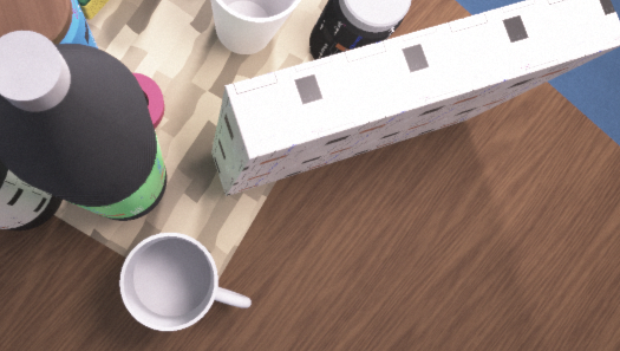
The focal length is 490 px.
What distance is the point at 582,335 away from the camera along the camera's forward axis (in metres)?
0.58

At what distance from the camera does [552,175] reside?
60.6 centimetres

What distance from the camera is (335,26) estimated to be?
1.556 feet

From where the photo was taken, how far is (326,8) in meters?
0.49

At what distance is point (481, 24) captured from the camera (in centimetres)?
36.3

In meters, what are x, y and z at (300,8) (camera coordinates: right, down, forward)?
(-0.013, -0.187, 0.564)

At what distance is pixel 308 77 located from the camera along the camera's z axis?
327mm

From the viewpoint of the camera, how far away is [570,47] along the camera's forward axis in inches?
14.83

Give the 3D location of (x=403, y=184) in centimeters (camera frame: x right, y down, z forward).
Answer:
(10.0, 1.1, 56.1)

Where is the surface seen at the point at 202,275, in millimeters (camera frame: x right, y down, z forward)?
(-110, 102, 488)

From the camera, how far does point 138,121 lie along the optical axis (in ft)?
0.87

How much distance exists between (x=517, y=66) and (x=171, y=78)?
328mm

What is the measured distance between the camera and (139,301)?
46.0cm
